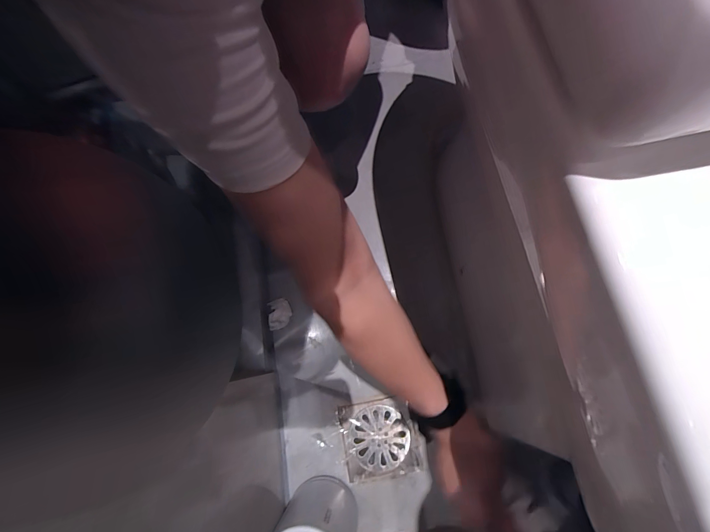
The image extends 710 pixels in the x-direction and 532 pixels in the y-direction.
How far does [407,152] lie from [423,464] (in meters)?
0.493

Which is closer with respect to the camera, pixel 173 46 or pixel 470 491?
pixel 173 46

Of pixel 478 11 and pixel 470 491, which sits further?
pixel 470 491

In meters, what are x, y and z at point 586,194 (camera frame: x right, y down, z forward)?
(0.081, -0.025, 0.115)

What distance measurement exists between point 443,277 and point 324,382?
24.8cm

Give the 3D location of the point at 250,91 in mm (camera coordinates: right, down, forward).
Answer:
(-55, -92, 172)

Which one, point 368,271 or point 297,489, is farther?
point 297,489

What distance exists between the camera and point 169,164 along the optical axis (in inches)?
19.06

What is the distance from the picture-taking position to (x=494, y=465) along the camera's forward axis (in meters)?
0.357

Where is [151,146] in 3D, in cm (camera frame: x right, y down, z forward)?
(-29.6, -17.3, 47.5)

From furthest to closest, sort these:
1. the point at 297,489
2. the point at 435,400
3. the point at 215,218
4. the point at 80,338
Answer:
1. the point at 215,218
2. the point at 297,489
3. the point at 435,400
4. the point at 80,338

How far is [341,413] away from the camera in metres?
0.478

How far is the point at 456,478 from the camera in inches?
14.00

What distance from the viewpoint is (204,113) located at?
16.4 centimetres

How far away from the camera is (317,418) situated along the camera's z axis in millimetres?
479

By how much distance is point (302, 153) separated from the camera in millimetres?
209

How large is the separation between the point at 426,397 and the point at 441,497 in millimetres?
216

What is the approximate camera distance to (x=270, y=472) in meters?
0.512

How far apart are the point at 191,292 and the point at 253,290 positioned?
3.35 inches

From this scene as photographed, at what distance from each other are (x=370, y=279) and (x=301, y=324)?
0.242 meters

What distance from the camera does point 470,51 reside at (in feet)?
0.751

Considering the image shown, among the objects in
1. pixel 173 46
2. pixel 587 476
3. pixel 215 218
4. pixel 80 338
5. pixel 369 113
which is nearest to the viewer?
pixel 173 46

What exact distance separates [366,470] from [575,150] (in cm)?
47.6
